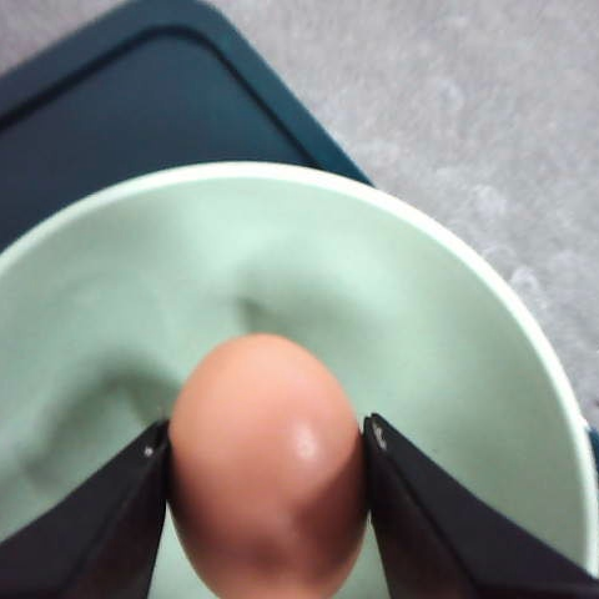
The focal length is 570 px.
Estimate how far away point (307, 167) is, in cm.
18.7
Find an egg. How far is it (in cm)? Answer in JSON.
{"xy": [266, 498], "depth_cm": 9.8}
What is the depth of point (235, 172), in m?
0.120
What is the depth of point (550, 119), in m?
0.206
